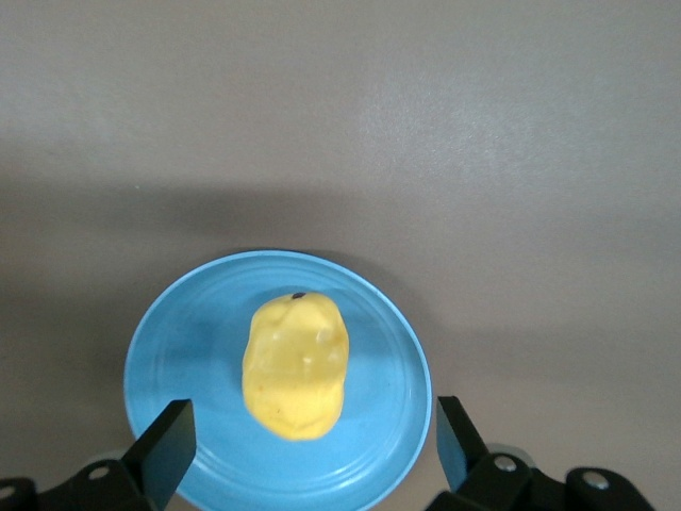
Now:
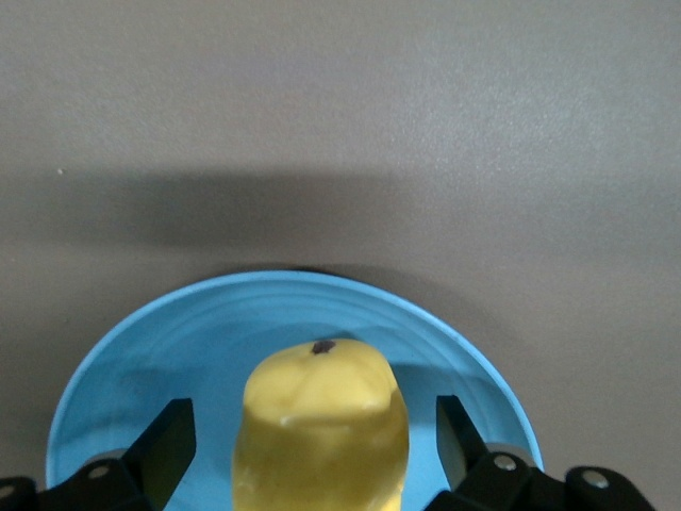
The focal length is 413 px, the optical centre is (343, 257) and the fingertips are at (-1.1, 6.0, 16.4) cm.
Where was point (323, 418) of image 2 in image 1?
[296, 331]
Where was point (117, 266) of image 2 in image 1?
[170, 248]
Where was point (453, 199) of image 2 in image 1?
[381, 211]
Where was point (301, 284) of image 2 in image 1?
[286, 259]
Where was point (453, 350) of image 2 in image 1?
[378, 303]
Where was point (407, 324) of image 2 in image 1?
[350, 286]
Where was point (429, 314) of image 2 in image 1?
[363, 280]
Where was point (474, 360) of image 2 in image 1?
[390, 309]
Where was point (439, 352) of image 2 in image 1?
[370, 304]
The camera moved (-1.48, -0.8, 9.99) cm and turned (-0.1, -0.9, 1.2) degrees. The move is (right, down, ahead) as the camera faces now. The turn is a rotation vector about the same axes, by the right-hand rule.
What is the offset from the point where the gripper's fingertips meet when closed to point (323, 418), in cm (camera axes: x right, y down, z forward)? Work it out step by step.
Match in image 1: (296, 331)
Lens distortion: small
Without the rotation = (296, 331) rotated by (0.1, 0.9, -1.2) degrees = (304, 331)
Disparity in y = 331 - 418 = -87 px
Pixels from centre = 331 - 257 = 74 px
Depth = (focal length · move down - pixels from centre · move ahead) / disparity = (413 · (-0.8) - 74 · 9.99) / (-87) = (-330.4 - 739.26) / (-87) = -1069.66 / (-87) = 12.3 cm
Right of the camera = (x - centre x) · depth / focal length = (323 - 343) · 12.3 / 413 = -0.6 cm
Down from the camera = (y - centre y) · depth / focal length = (418 - 257) · 12.3 / 413 = 4.8 cm
From the fingertips = (right, down, depth) - fingertips = (-0.6, 4.8, 12.3) - (-1.1, 6.0, 16.4) = (0.5, -1.2, -4.1) cm
Between the fingers? maybe
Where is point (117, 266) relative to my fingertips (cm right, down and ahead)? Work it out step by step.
Match in image 1: (170, 248)
Lens distortion: small
Without the rotation = (170, 248) rotated by (0.1, 0.9, -1.2) degrees = (177, 251)
Disparity in x = 177 - 117 = 60 px
Pixels from centre = 177 - 343 = -166 px
Depth = (focal length · move right - pixels from centre · move ahead) / disparity = (413 · (-1.48) - (-166) · 9.99) / 60 = (-611.24 - (-1658.34)) / 60 = 1047.1 / 60 = 17.5 cm
Right of the camera = (x - centre x) · depth / focal length = (117 - 343) · 17.5 / 413 = -9.6 cm
Down from the camera = (y - centre y) · depth / focal length = (266 - 257) · 17.5 / 413 = 0.4 cm
From the fingertips = (right, down, depth) - fingertips = (-9.6, 0.4, 17.5) - (-1.1, 6.0, 16.4) = (-8.5, -5.6, 1.1) cm
Between the fingers? no
